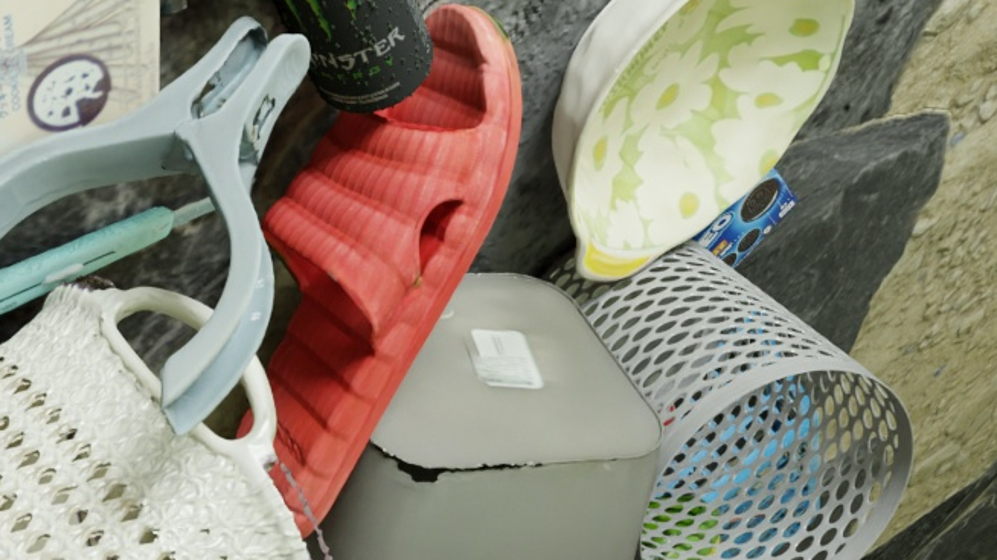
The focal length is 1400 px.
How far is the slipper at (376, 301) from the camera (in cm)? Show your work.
Edges: (507, 36), (275, 444)
Physical size parallel to the image plane ≈ 20.1 cm
Apparent size = √((507 - 275)² + (444 - 36)²) = 469 px
Distance from the camera = focal length × physical size / apparent size = 1400 × 20.1 / 469 = 60.0 cm
